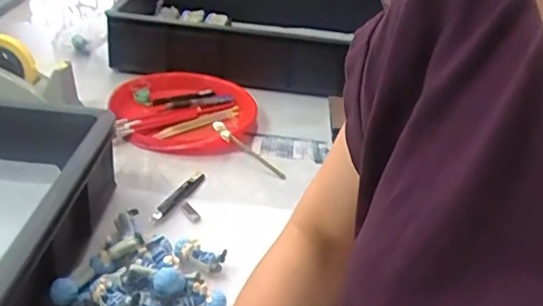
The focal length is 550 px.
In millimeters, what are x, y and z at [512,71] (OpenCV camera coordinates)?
(97, -33, 223)

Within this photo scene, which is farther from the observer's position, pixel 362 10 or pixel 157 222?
pixel 362 10

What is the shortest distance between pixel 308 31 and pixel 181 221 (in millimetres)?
822

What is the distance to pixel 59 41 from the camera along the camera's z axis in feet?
4.107

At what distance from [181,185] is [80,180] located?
0.223 m

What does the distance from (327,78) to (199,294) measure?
0.702 m

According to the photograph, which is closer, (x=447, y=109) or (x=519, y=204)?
(x=519, y=204)

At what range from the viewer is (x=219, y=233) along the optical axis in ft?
2.502

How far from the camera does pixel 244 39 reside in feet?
4.296

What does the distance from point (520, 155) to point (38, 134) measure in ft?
2.335

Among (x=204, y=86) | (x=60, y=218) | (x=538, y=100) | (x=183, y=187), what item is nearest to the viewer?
(x=538, y=100)

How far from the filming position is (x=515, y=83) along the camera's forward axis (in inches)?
8.65

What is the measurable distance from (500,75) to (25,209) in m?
0.671

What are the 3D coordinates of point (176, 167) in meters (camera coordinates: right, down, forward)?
(-0.151, 0.024, 0.877)

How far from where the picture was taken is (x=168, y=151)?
37.02 inches

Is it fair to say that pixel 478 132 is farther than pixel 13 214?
No

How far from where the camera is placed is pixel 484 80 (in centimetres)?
23.6

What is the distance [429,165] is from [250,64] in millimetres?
1005

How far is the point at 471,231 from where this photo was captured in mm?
226

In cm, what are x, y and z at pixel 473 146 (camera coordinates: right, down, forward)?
(8.4, -0.3, 23.1)

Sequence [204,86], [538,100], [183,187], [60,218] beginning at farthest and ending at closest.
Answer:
[204,86], [183,187], [60,218], [538,100]

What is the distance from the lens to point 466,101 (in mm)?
242

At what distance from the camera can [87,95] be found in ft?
3.323
